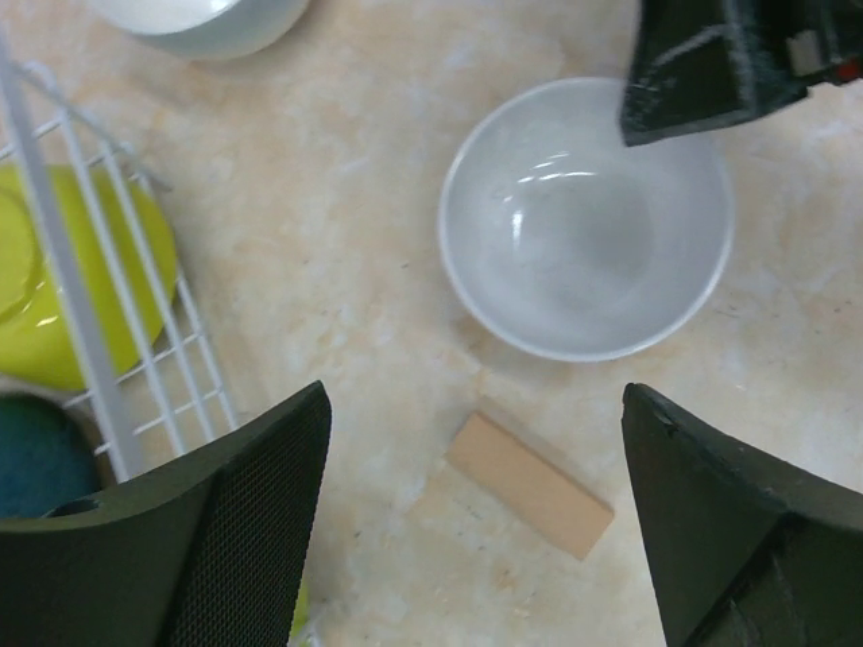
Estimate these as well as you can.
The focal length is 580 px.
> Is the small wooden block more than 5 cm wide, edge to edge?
no
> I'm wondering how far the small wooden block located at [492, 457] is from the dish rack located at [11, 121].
21.8 cm
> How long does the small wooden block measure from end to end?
7.4 cm
